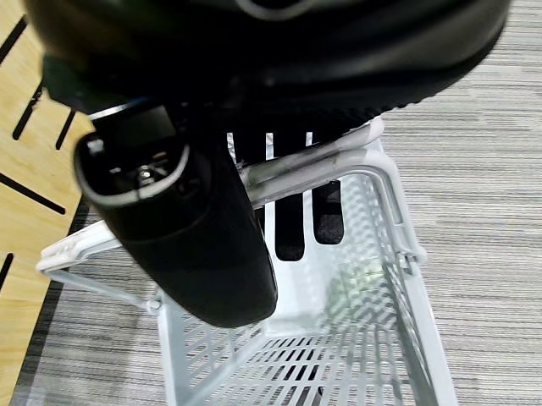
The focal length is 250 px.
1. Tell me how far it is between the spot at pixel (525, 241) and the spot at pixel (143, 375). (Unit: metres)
0.951 m
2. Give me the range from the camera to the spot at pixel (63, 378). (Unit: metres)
0.591 m
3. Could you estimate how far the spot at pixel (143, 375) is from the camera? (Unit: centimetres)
58.2 cm
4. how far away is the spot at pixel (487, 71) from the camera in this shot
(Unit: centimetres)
85.1 cm
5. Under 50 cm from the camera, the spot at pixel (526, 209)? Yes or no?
no
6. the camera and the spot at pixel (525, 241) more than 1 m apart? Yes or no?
no
